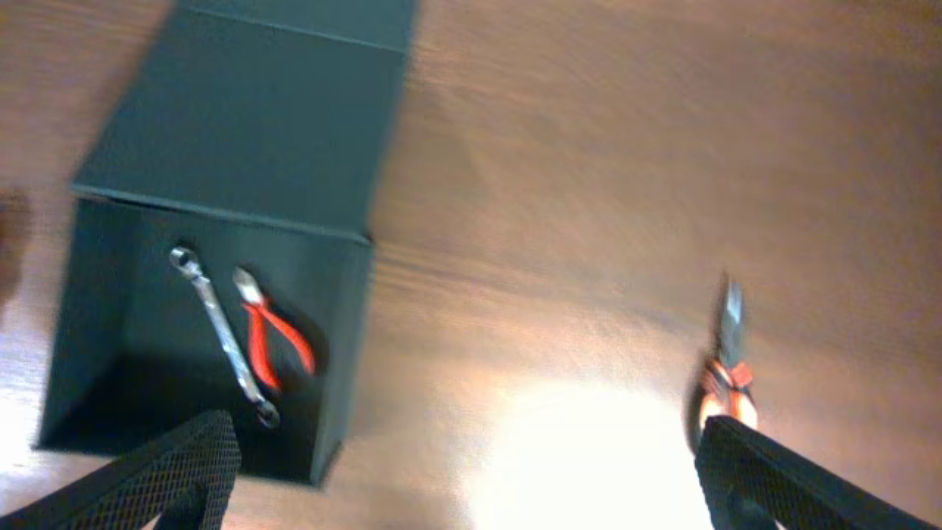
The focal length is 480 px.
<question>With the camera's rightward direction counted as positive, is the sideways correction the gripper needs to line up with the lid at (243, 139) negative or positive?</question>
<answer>Negative.</answer>
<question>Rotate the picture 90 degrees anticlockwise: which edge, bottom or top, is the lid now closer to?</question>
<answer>Bottom.</answer>
